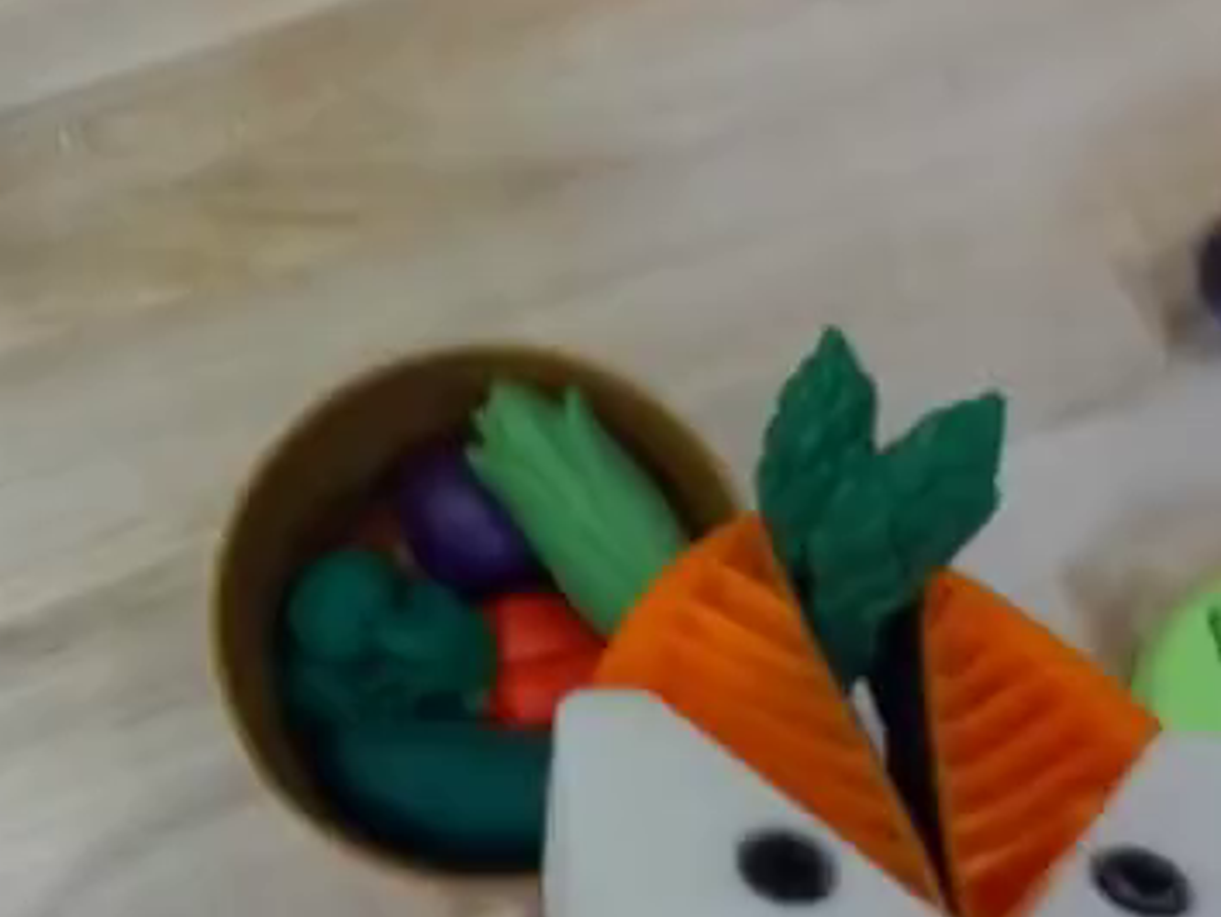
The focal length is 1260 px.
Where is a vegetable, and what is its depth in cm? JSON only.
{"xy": [460, 529], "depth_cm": 36.3}
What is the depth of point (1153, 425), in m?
0.442
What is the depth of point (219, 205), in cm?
48.3
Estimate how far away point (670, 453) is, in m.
0.357
